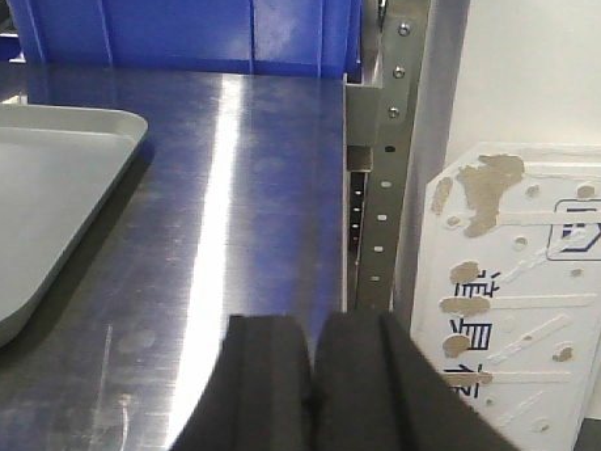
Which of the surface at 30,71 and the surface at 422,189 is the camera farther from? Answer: surface at 422,189
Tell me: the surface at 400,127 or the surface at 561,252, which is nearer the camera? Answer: surface at 400,127
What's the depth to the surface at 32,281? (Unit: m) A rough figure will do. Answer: 0.34
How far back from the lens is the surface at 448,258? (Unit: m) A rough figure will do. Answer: 0.94
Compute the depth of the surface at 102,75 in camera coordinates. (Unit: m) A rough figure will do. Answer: 0.59
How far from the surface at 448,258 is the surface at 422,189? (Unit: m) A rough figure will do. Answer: 0.11
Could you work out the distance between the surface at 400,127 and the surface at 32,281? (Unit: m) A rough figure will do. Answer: 0.54
